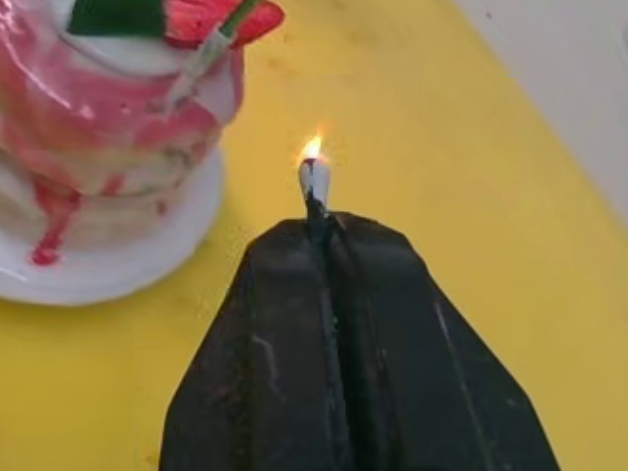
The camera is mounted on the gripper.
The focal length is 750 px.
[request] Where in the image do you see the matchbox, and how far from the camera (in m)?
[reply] not in frame
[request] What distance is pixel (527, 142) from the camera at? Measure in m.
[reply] approximately 0.413m
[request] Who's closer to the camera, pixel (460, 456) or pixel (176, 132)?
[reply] pixel (460, 456)
